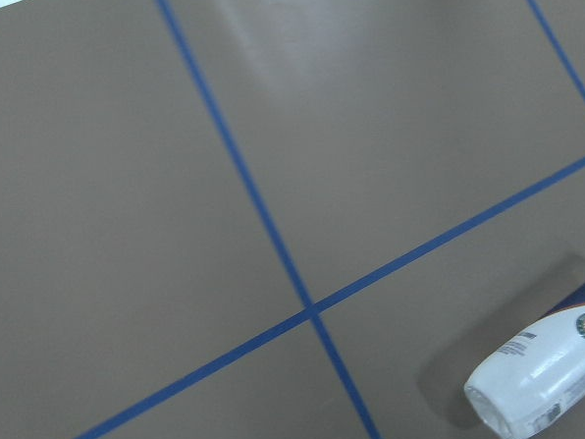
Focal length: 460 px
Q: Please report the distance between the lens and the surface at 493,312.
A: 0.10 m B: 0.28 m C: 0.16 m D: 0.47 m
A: D
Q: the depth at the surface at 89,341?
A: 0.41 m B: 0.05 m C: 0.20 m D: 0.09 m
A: A
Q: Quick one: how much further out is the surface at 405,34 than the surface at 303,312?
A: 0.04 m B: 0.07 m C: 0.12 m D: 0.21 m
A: B
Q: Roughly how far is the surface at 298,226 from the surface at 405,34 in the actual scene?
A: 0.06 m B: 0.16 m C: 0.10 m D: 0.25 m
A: D
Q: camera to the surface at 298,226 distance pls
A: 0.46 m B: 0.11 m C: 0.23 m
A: A
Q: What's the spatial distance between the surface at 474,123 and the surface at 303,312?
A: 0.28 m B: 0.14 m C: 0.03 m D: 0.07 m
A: A
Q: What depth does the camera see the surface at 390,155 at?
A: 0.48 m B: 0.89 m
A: A
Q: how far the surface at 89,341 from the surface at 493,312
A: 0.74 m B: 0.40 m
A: B
